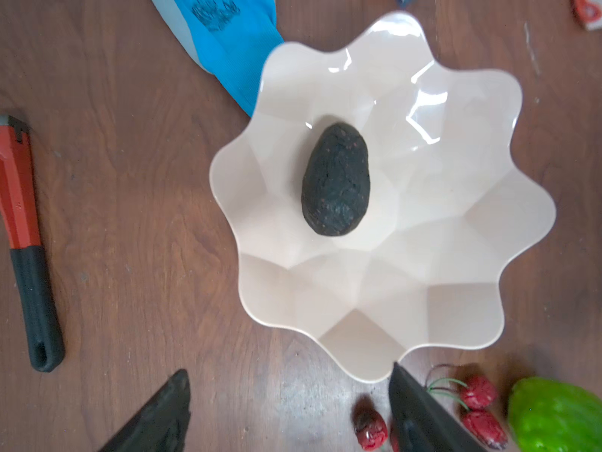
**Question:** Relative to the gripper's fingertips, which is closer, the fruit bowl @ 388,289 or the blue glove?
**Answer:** The fruit bowl

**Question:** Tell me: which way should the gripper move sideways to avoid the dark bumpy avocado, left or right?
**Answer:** Left

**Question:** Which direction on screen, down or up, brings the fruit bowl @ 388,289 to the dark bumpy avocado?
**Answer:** Up

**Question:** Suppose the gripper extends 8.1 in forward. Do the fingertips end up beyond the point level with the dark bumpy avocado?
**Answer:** Yes

